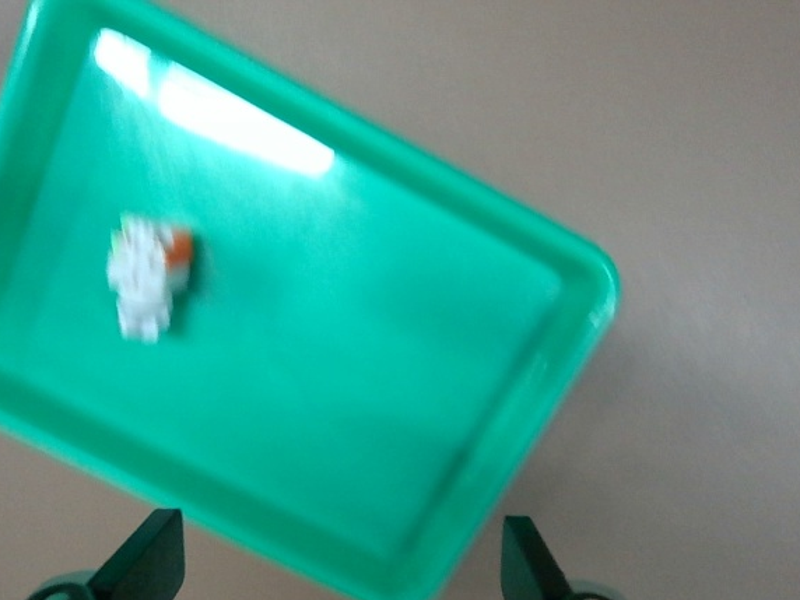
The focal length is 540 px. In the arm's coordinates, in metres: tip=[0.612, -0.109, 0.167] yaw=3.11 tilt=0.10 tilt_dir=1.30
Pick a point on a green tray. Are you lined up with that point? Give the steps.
Green tray: at (389, 378)
Spot straight below the gripper: (367, 392)
Offset right in the image ≈ 0.013 m
Offset up in the image ≈ 0.009 m
Image right, in the arm's axes = (cos(yaw), sin(yaw)) = (cos(3.11), sin(3.11)) = (-1.000, 0.032)
Image up, in the arm's axes = (-sin(yaw), cos(yaw)) = (-0.032, -1.000)
Move = offset right × image right + offset up × image up = 0.013 × (-1.000, 0.032) + 0.009 × (-0.032, -1.000) = (-0.013, -0.009) m
New position = tip + move = (0.612, -0.109) + (-0.013, -0.009) = (0.599, -0.118) m
Length of the move = √((-0.013)² + (-0.009)²) = 0.016 m
Lined up (within 0.02 m)? 0.016 < 0.02, so yes
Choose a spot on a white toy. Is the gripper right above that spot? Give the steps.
White toy: at (147, 281)
Spot straight below the gripper: (367, 392)
Offset right in the image ≈ -0.112 m
Offset up in the image ≈ 0.072 m
Image right, in the arm's axes = (cos(yaw), sin(yaw)) = (cos(3.11), sin(3.11)) = (-1.000, 0.032)
Image up, in the arm's axes = (-sin(yaw), cos(yaw)) = (-0.032, -1.000)
Move = offset right × image right + offset up × image up = -0.112 × (-1.000, 0.032) + 0.072 × (-0.032, -1.000) = (0.110, -0.076) m
New position = tip + move = (0.612, -0.109) + (0.110, -0.076) = (0.722, -0.185) m
Length of the move = √(0.110² + (-0.076)²) = 0.134 m
Lined up (within 0.02 m)? 0.134 ≥ 0.02, so no
